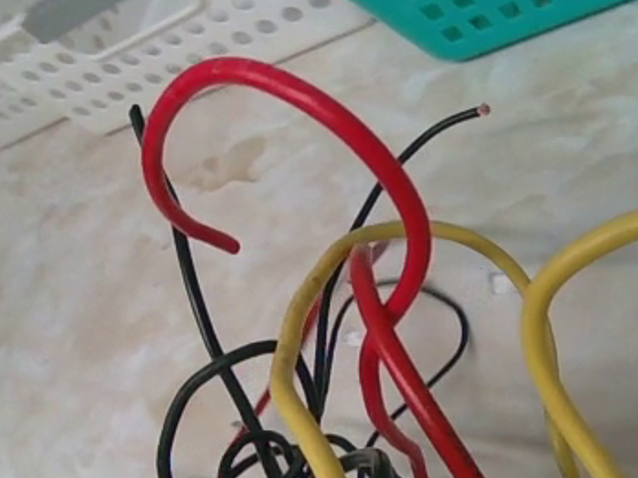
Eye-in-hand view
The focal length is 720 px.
Of the spot at pixel 598,206 and the spot at pixel 204,270, the one in front from the camera's view is the spot at pixel 598,206.
The real-world distance between the spot at pixel 30,125 and the spot at pixel 204,270 is approximately 25 cm.
The depth of the spot at pixel 169,326 is 29 cm.
